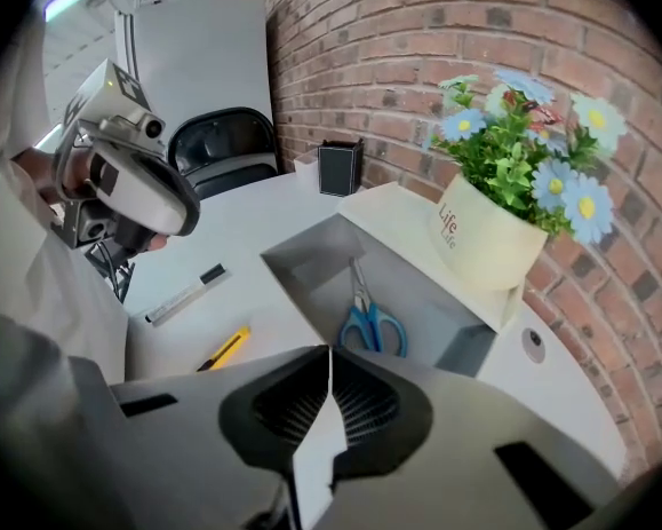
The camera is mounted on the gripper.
Question: Find the depth of the open grey box at column 311, row 275. I need it in mm. No need to be exact.
Answer: About 239 millimeters.

Question: Is it the case that the flower pot at column 487, row 243 lies farther from the camera than the yellow utility knife at column 226, row 348?
Answer: No.

Question: Give me the range from the camera to point column 375, row 270. I need it in mm. No need to be exact.
Answer: About 239 millimeters.

Question: distance from camera to the white worktop at column 242, row 238, in mm? No need to be exact.
Answer: About 307 millimeters.

Question: Is point column 478, row 366 set back farther from the camera than the marker at column 185, row 295?
Answer: No.

Question: Need to know how much deeper point column 387, row 255 is than point column 337, row 418. I need it in mm. No need to be exact.
Answer: About 88 millimeters.

Question: Distance of point column 226, row 246 from the lens, in mm? No need to be exact.
Answer: About 293 millimeters.

